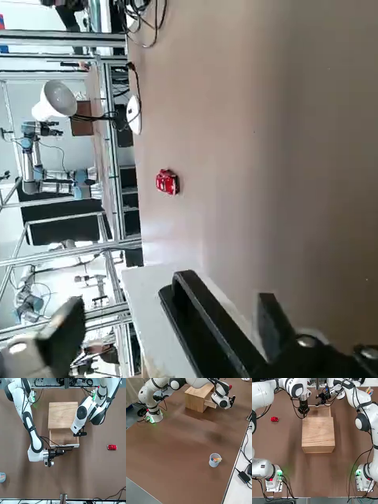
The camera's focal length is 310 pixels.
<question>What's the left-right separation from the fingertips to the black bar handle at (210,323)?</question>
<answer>Right by 0.8 inches</answer>
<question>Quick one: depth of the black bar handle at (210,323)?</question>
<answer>7.0 inches</answer>
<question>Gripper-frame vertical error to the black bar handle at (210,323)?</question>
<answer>Down by 1.0 inches</answer>
